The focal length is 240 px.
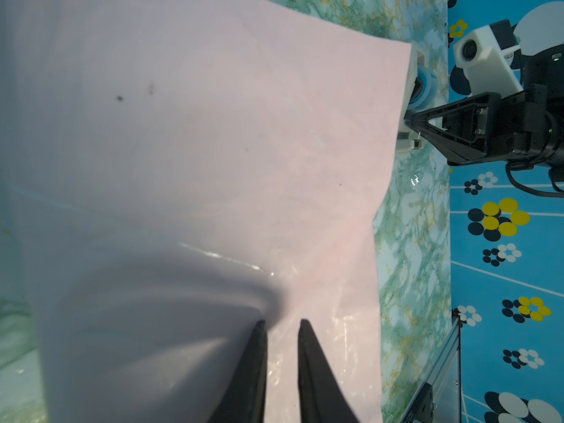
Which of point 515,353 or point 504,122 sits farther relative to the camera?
point 515,353

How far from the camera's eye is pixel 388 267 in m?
0.333

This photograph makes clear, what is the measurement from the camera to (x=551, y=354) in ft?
1.580

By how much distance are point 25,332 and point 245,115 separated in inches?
5.10

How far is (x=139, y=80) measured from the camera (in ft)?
0.210

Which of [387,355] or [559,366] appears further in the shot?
[559,366]

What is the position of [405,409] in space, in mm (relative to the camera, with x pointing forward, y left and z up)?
(392, -194, -289)

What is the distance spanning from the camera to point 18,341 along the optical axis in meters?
0.105

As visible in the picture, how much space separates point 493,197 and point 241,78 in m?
0.619

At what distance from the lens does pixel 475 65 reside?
25.3 cm

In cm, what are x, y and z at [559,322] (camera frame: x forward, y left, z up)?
(46.3, -52.8, -19.8)

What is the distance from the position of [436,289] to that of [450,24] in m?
0.521

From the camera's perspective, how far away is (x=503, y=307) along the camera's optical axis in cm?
52.2

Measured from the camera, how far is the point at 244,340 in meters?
0.113

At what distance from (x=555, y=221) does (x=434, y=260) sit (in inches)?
8.96

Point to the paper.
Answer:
(184,190)

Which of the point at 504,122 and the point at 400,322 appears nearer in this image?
the point at 504,122

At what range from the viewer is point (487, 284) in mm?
534
